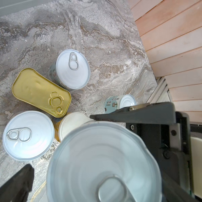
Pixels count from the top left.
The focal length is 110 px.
please estimate depth for the gold-topped rectangular tin at (38, 91)
In metres, please. Roughly is fine.
about 0.20 m
How much jaw opening does the gold-topped rectangular tin at (38, 91) require (metres)? Roughly is fine.
about 0.05 m
